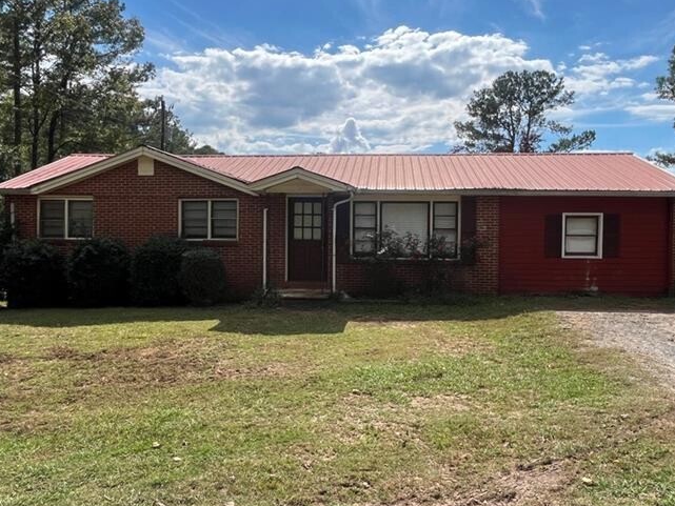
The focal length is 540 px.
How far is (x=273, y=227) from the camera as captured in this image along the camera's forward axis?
42.5 ft

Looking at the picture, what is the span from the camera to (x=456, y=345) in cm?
795

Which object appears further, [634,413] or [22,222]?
[22,222]

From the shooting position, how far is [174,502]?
341cm

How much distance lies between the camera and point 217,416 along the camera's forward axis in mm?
4952

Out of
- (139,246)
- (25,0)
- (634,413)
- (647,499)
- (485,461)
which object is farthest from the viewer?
(25,0)

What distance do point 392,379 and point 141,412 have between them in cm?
263

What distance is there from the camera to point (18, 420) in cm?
493

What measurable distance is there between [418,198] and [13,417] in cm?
998

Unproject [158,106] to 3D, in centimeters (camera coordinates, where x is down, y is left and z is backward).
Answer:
(-1242, 1518, -4571)

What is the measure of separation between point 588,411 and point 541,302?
289 inches

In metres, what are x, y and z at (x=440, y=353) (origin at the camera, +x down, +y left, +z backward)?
(1.37, -1.40, -7.39)

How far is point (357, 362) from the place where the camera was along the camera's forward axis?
6886 millimetres

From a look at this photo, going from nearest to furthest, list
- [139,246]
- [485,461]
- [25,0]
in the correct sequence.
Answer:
1. [485,461]
2. [139,246]
3. [25,0]

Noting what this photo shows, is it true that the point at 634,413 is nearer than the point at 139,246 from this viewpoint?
Yes

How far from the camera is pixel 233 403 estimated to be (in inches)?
209

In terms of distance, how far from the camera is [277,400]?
5.37 metres

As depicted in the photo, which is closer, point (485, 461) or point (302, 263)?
point (485, 461)

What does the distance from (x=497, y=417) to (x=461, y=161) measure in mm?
12137

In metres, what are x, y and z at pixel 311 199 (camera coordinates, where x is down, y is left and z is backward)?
(-1.32, 0.65, -13.31)

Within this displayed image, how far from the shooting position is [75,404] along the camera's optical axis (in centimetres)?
537

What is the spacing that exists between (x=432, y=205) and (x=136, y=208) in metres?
7.17

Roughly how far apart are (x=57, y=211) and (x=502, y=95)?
106ft
